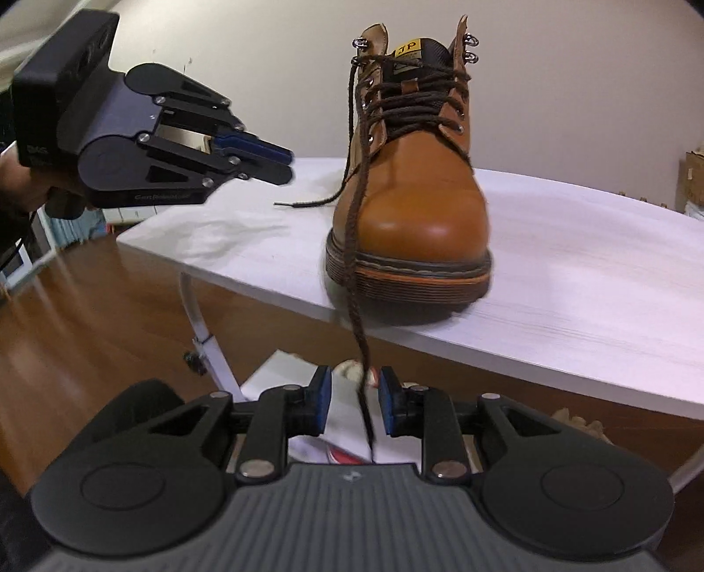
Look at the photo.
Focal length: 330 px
Looking through the camera, point (540, 110) is about one hundred thirty-three centimetres away.
The camera is separated from point (259, 58) by one hundred sixty centimetres.
In the real scene, point (315, 142) and point (540, 110) are separated by one hundred thirty-five centimetres, point to point.
Looking through the camera, point (81, 383) is about one hundred four centimetres away.
Point (230, 52) lies at roughly one hundred sixty centimetres from the camera.
The distance between the lens and point (595, 115) is one hundred eighteen centimetres.
The distance between the lens and point (315, 142) is one hundred eighty-seven centimetres.
